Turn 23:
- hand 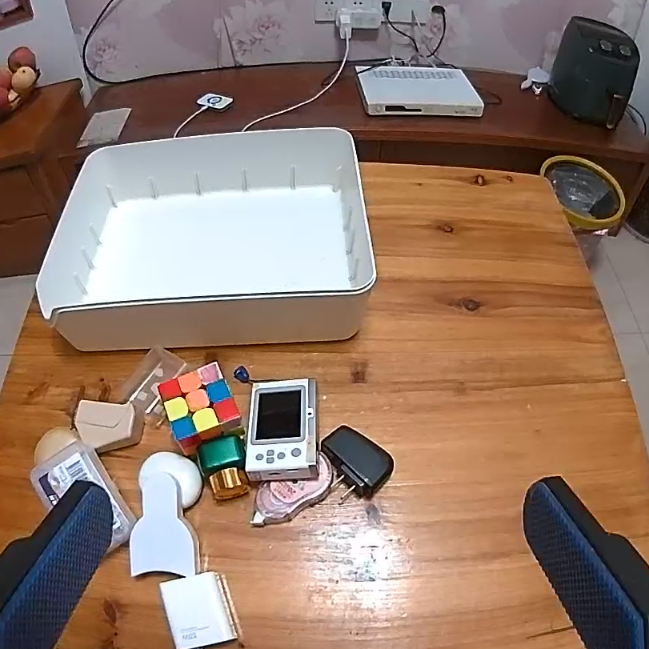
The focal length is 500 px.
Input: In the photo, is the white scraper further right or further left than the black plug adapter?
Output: left
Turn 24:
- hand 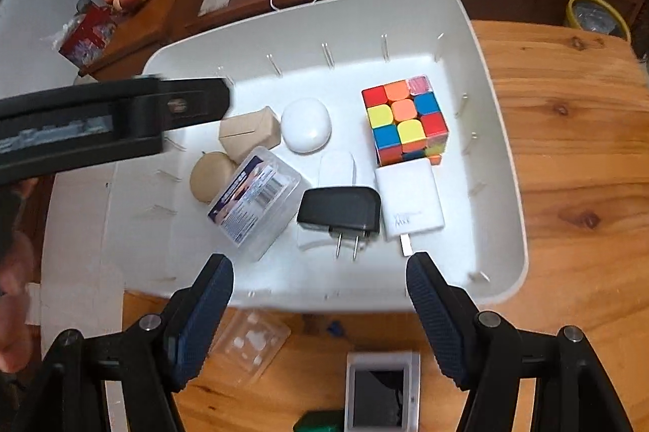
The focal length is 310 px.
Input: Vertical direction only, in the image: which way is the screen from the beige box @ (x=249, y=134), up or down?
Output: down
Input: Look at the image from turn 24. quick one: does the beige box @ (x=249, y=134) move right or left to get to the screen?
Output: right
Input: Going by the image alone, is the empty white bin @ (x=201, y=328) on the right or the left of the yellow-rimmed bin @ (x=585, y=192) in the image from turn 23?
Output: left
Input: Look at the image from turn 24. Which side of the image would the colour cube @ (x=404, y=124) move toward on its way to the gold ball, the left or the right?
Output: left
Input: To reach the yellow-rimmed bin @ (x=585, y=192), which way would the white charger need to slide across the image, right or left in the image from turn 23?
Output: right
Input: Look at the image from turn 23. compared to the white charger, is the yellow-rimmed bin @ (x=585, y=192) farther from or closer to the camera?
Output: farther
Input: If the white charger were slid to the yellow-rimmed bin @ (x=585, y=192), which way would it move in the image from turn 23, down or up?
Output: up
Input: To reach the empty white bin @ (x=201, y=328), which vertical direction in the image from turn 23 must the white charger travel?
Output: up
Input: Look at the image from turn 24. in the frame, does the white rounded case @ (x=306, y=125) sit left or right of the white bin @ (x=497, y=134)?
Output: left
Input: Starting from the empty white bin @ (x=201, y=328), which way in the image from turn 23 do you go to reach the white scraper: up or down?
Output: down
